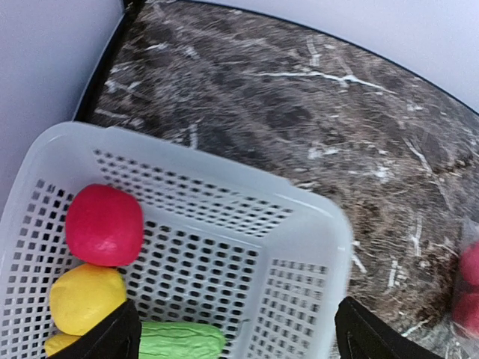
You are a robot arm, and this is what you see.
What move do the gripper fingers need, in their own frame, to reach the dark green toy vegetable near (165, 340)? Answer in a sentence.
Shift 62 mm to the left, 120 mm down and 55 mm forward.

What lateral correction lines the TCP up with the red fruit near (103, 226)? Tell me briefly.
Roughly 103 mm to the left.

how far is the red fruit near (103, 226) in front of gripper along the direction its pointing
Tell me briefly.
Looks like 87 mm.

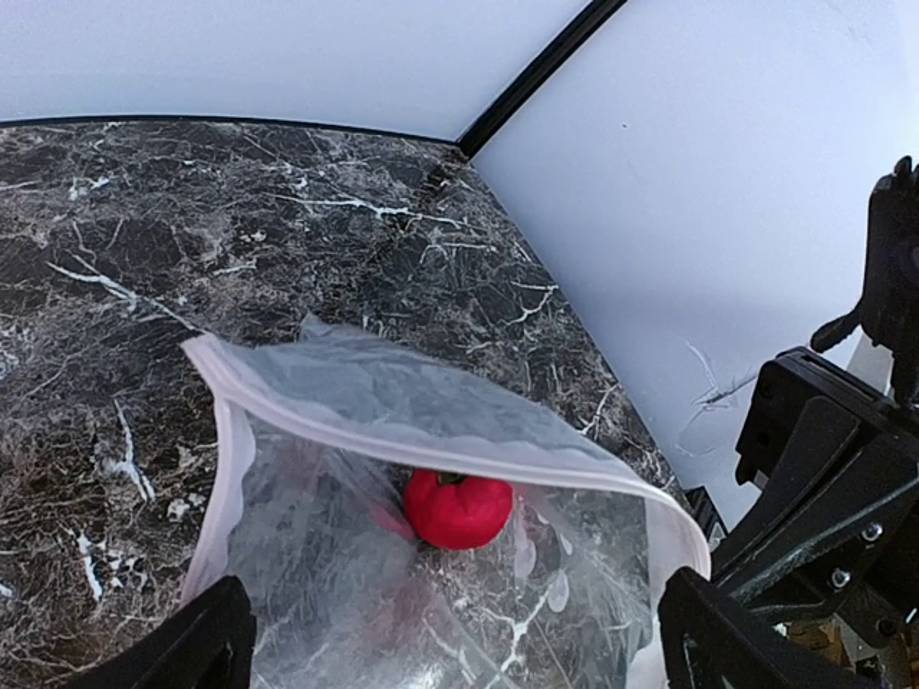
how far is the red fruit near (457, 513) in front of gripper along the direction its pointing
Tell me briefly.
Looks like 187 mm.

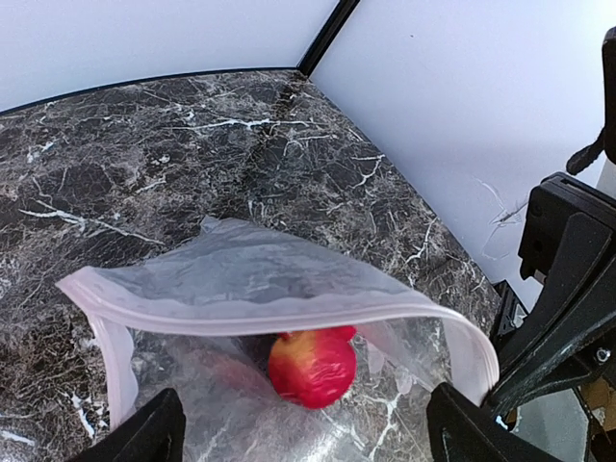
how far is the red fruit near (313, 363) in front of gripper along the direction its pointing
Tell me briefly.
Looks like 123 mm.

